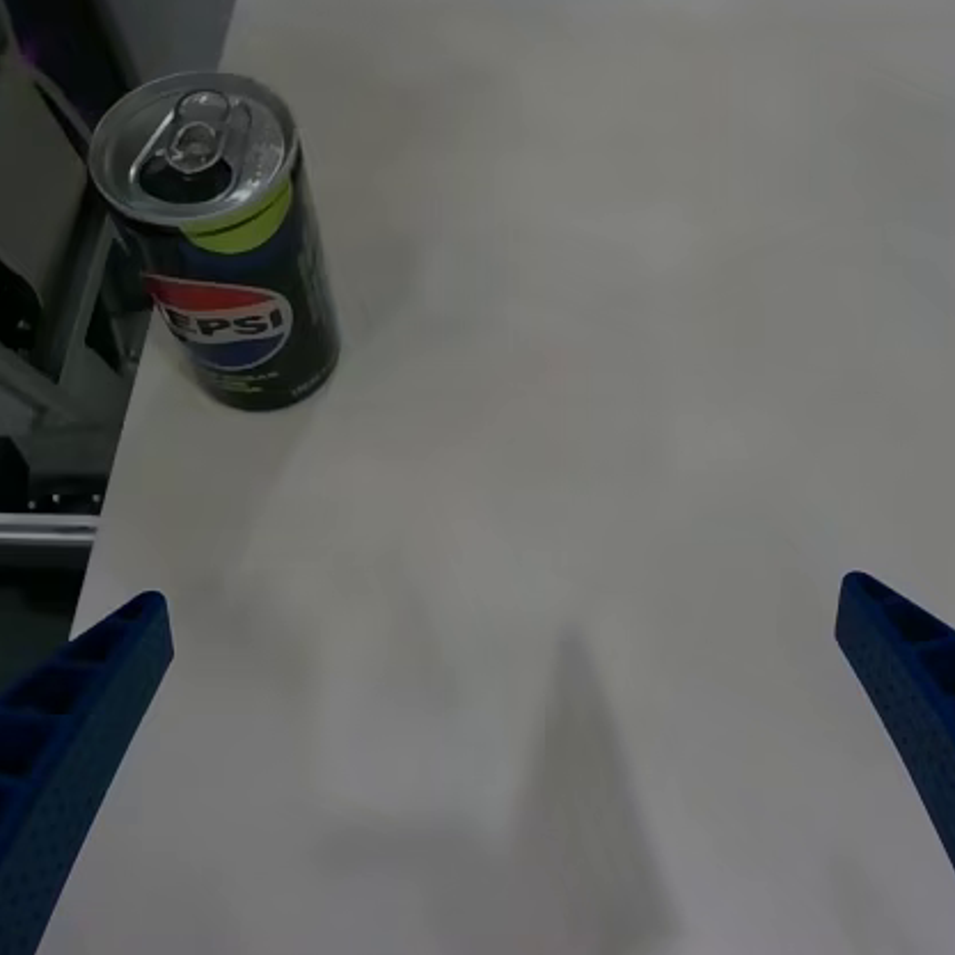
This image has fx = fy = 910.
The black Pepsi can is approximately 46 mm in width.
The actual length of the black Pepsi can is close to 106 mm.
